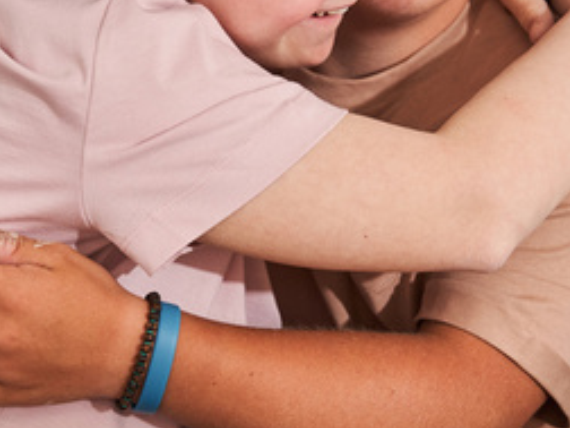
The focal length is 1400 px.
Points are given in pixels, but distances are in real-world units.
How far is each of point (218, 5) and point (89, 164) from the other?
243 mm

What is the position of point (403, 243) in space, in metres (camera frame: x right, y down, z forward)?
(0.09, 0.02, 1.10)

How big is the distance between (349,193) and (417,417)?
23cm

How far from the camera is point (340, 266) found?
112 centimetres

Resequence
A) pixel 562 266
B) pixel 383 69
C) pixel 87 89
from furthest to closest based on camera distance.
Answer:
1. pixel 383 69
2. pixel 562 266
3. pixel 87 89

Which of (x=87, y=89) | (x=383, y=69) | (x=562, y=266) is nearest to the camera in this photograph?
(x=87, y=89)

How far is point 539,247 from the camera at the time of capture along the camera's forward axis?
1.30 m

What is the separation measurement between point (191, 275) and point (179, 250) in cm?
20

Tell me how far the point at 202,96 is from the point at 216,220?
0.10m

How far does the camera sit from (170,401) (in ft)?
3.72

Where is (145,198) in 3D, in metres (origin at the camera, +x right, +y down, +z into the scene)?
(-0.11, -0.01, 1.09)

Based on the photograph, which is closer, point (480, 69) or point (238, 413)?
point (238, 413)

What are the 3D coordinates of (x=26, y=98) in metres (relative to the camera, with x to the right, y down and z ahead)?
(-0.21, -0.09, 1.11)

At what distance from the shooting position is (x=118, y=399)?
1135 mm

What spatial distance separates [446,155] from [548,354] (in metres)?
0.24

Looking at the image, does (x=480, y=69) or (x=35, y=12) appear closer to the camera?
(x=35, y=12)

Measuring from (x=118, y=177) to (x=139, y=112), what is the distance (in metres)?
0.05

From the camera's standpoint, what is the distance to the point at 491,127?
1.16m

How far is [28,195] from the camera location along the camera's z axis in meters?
1.14

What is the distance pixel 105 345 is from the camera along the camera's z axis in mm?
1094

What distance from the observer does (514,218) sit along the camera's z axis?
3.69ft

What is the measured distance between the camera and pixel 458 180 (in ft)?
3.66
